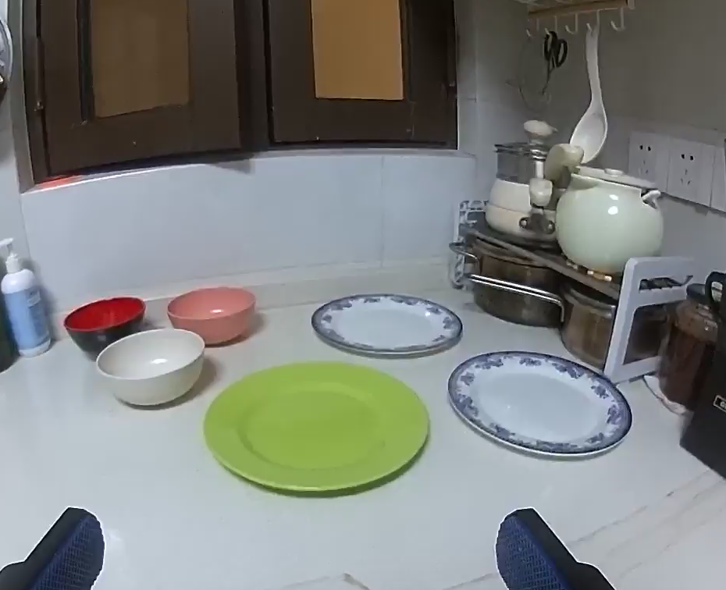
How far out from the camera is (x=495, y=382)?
0.545 metres

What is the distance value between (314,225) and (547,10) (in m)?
0.532

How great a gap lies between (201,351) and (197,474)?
0.154 meters

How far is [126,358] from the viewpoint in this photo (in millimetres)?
516

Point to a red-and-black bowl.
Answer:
(104, 321)

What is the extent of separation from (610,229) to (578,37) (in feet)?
1.048

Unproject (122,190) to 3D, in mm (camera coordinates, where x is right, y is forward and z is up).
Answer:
(-344, 632, 165)

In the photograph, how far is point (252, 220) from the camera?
718mm

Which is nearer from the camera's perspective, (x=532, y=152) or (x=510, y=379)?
(x=510, y=379)

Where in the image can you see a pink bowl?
[211, 314]

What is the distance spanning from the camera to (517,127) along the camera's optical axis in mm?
804

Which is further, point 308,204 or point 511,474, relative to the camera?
point 308,204

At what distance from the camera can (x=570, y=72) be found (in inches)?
24.89

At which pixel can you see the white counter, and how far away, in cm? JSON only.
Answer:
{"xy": [153, 535], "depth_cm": 30.5}

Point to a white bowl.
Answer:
(150, 366)

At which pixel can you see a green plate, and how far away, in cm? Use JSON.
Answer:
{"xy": [315, 428], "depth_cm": 44.6}

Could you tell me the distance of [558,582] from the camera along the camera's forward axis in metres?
0.074

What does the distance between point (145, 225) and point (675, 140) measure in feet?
2.597

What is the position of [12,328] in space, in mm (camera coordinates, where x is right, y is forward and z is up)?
(-506, 565, -32)

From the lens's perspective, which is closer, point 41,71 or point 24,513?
point 24,513

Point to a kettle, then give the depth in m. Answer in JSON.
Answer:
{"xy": [608, 226], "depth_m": 0.518}

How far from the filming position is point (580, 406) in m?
0.496

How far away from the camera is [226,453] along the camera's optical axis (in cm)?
38.6
